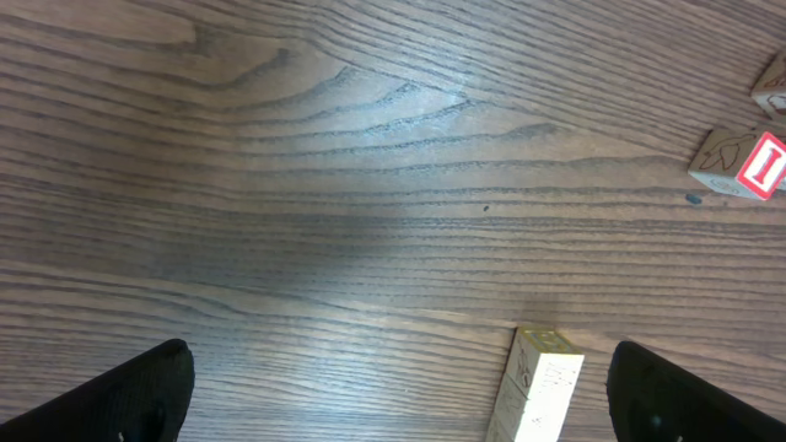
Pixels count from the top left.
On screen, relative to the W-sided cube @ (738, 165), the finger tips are lower.
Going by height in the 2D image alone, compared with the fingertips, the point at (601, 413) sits lower.
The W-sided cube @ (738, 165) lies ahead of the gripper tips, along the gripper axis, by 6in.
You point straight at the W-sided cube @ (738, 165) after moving 8in to the right and 0in up.
